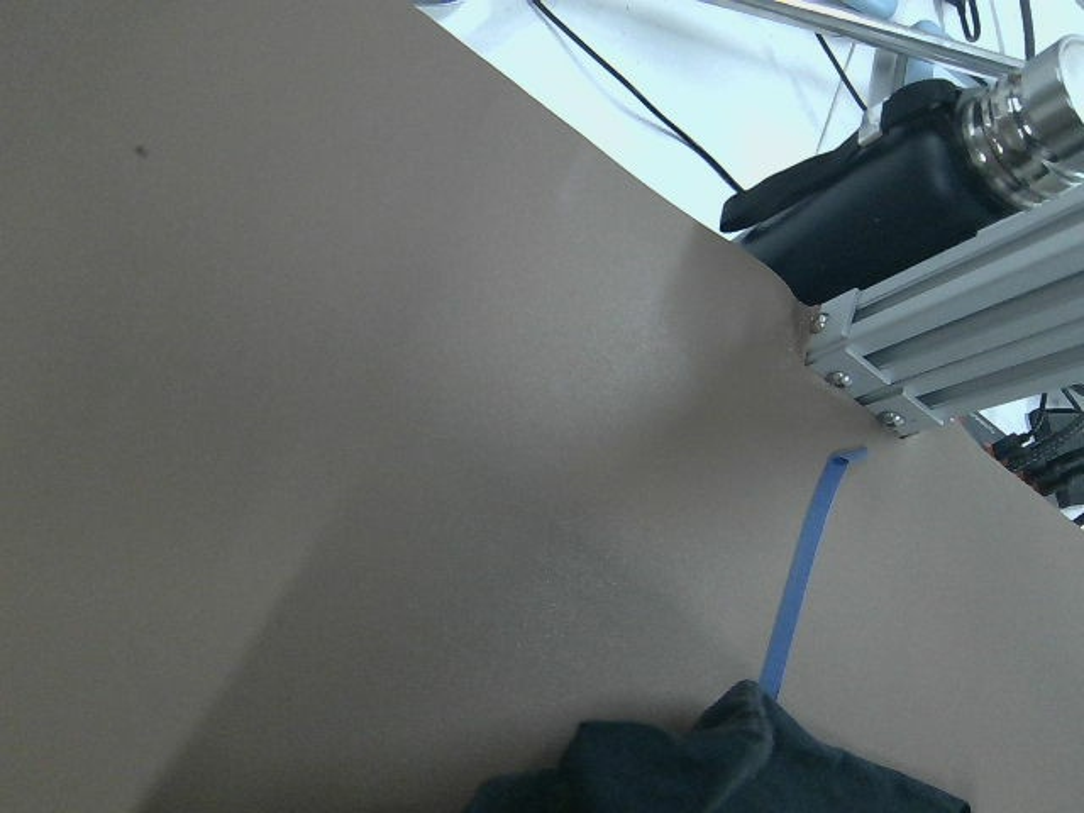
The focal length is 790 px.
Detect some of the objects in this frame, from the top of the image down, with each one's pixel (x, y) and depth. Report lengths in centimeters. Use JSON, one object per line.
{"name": "black bottle", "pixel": [934, 165], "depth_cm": 30.0}
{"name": "blue tape strip", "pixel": [827, 488], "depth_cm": 33.1}
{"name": "dark green cloth", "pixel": [746, 754], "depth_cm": 26.4}

